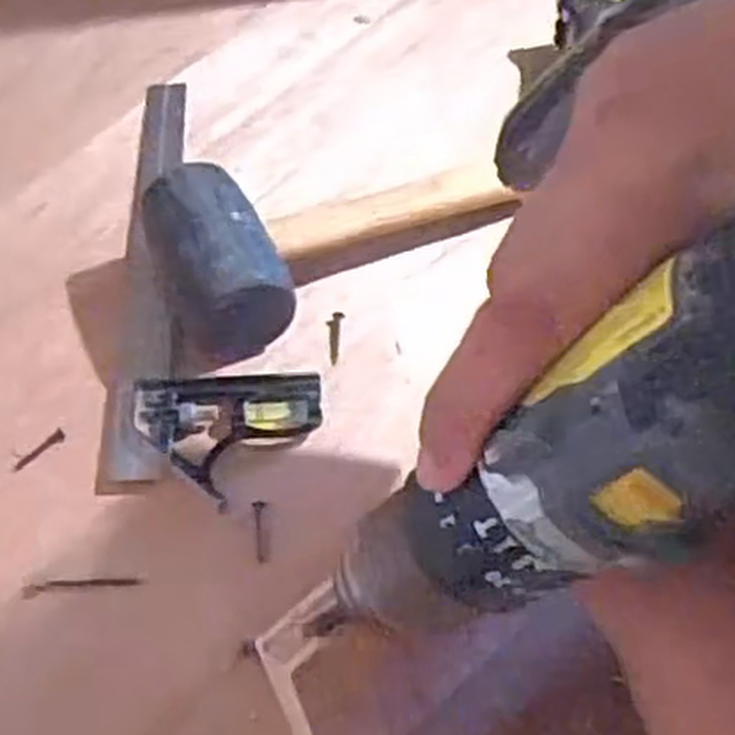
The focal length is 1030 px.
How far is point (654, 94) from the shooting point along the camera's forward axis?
258 millimetres

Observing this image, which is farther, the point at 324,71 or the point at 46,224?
the point at 324,71

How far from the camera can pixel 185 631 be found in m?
0.442

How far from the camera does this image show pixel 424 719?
0.411 m

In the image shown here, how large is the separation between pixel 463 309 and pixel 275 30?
0.274 metres

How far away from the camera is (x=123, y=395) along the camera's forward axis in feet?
1.661

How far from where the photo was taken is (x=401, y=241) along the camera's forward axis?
22.58 inches

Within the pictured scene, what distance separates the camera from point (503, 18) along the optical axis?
0.702 meters

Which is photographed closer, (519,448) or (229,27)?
(519,448)

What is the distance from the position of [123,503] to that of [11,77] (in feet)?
1.124

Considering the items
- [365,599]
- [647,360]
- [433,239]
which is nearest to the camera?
[647,360]

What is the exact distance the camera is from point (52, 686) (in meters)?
0.431

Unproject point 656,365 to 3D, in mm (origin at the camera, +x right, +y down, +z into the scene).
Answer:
(60, 0, 222)

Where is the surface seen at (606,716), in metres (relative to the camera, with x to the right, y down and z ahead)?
(0.091, 0.134, 0.404)

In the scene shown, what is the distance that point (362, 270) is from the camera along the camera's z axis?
1.854 feet

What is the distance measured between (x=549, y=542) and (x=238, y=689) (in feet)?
0.734

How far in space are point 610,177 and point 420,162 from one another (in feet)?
1.209

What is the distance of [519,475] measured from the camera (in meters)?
0.247

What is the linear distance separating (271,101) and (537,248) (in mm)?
427

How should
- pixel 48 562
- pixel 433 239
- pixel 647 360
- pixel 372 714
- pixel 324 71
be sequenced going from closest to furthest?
pixel 647 360 → pixel 372 714 → pixel 48 562 → pixel 433 239 → pixel 324 71

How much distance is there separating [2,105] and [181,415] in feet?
0.951

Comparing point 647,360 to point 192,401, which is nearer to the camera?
point 647,360

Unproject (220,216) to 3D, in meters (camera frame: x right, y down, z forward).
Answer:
(-0.073, -0.075, 0.507)
